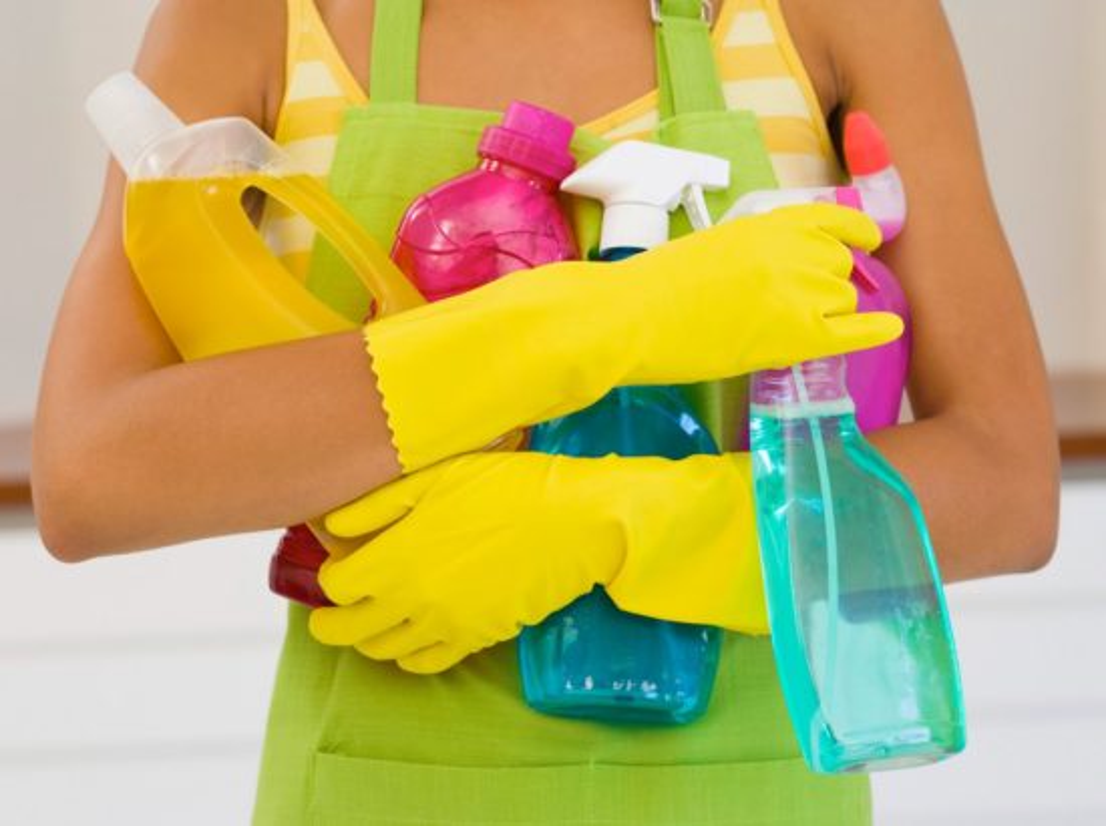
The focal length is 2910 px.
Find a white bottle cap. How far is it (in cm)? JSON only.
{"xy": [644, 189], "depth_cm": 133.6}
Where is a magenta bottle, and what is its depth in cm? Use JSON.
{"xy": [467, 256], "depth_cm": 135.2}
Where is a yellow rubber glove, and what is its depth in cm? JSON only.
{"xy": [624, 326], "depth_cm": 129.7}
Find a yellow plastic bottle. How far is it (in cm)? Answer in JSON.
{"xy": [220, 230], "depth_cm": 134.1}
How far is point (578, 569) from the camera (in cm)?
130.1
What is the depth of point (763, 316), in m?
1.281
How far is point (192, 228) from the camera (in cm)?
134.0
